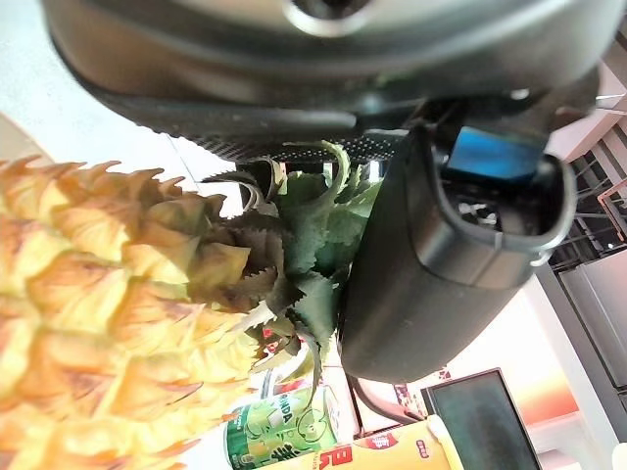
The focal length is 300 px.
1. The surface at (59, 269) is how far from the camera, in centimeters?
Its depth is about 6.9 centimeters.
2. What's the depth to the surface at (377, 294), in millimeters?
That's 67 millimeters.
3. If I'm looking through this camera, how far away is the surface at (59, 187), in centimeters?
Close to 7.2 centimeters.
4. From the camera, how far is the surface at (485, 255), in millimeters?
47 millimeters.
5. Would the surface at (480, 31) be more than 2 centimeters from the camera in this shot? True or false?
True
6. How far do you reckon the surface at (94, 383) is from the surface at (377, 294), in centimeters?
About 6.9 centimeters.
